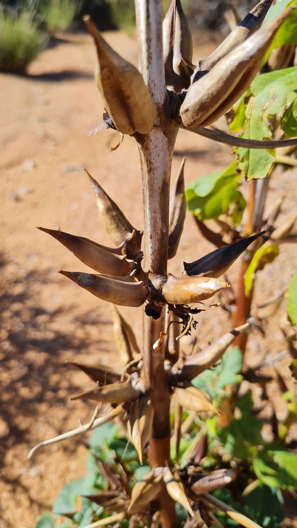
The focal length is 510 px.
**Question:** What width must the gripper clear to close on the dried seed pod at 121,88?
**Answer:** approx. 15 millimetres

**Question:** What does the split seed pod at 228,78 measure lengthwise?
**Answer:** approx. 54 millimetres

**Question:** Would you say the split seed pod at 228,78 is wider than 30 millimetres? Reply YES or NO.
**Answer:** NO

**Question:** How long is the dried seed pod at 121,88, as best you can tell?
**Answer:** approx. 44 millimetres

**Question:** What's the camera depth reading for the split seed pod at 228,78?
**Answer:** approx. 168 millimetres

